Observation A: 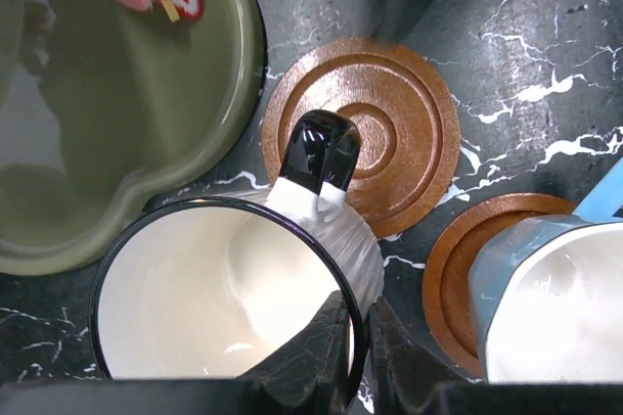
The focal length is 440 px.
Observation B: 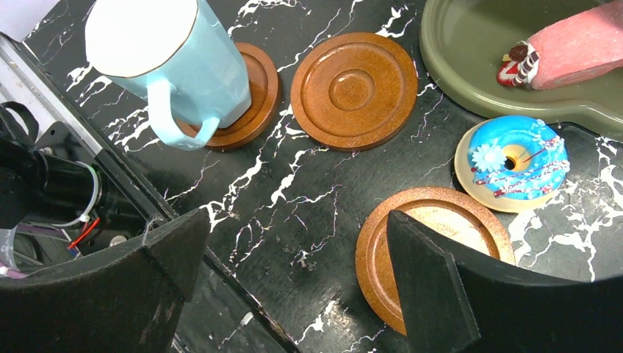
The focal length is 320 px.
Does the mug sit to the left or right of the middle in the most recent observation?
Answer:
left
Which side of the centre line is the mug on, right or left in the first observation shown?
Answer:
right
